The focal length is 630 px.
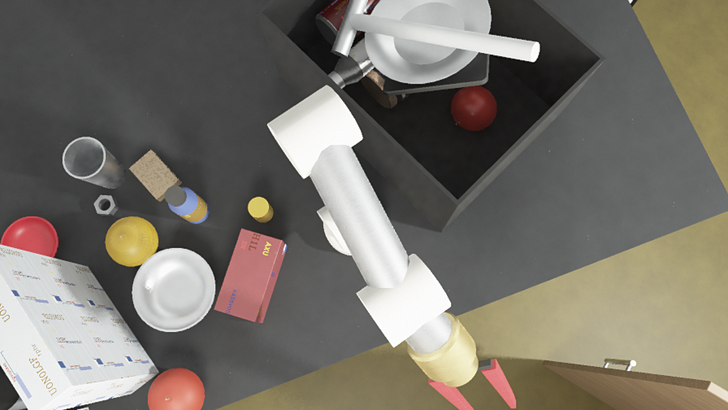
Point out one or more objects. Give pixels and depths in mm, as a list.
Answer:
- hammer [428,35]: 883 mm
- bottle [187,204]: 973 mm
- nut [101,202]: 1067 mm
- bowl [174,290]: 1040 mm

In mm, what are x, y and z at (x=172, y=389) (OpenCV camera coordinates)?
(-285, 274, 938)

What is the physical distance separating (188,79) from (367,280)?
1.944ft

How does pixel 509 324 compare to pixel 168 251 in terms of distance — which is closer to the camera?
pixel 168 251

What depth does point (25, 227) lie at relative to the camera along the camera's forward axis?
1061 mm

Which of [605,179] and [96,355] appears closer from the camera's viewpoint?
[96,355]

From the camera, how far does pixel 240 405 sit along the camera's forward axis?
1.731m

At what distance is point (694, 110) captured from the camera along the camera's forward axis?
188.6 cm

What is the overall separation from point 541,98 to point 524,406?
0.970 m

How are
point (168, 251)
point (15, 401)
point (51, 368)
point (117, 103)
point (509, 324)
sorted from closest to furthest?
1. point (51, 368)
2. point (15, 401)
3. point (168, 251)
4. point (117, 103)
5. point (509, 324)

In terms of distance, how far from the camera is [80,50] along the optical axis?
113.7cm

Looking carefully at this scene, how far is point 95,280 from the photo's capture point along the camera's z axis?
104.2 cm

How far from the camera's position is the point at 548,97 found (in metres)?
1.075

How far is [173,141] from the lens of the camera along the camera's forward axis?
3.602 ft

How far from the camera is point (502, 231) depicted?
3.465 ft

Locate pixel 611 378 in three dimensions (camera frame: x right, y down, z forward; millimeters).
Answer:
(499, 350, 1269)

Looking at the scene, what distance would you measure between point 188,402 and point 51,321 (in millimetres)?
249

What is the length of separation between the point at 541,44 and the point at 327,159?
0.455 m
